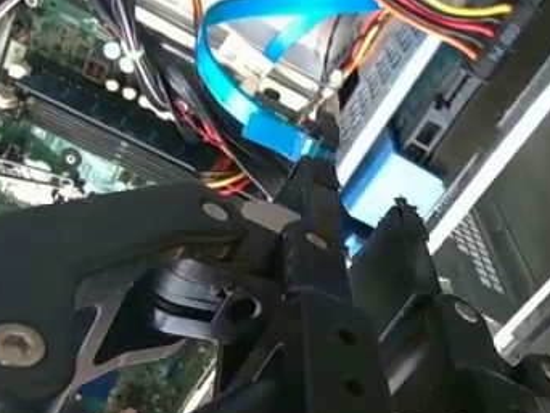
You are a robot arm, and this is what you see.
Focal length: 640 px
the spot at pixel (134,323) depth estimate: 10.2 cm
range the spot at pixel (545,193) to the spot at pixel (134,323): 22.9 cm
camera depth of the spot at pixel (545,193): 27.9 cm
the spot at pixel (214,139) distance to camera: 29.6 cm
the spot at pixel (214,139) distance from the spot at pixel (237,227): 18.7 cm
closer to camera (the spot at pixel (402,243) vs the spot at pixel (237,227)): The spot at pixel (237,227)
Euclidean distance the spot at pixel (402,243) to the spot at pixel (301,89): 22.4 cm
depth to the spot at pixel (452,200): 21.4 cm
